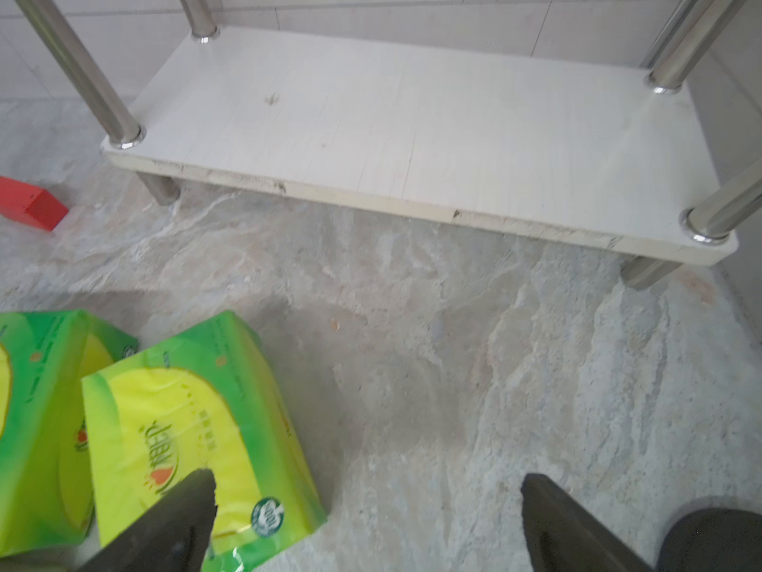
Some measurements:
Query: After turning this image 90 degrees to the right, is the red block @ <19, 201> in the bottom or top half?
Result: top
Query: If the red block @ <19, 201> and the straight green pack @ <6, 471> were towed in a line straight toward the camera, would the red block @ <19, 201> be in front?
Result: no
Query: In a re-render with exponential distance fog, which would show weaker contrast, the straight green pack @ <6, 471> or the red block @ <19, 201>?
Result: the red block
Query: If you stood in front of the camera facing into its lens, which hand would be on the side of the red block @ <19, 201>: left or right?
Result: right
